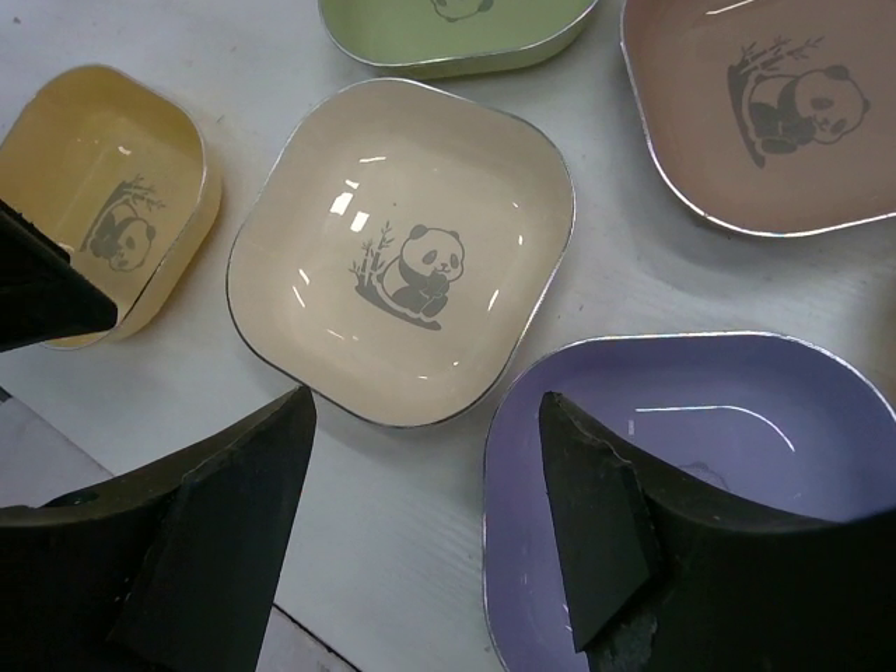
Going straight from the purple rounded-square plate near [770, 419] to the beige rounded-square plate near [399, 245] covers 18.1 cm.
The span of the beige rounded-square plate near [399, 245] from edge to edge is 14.0 cm.
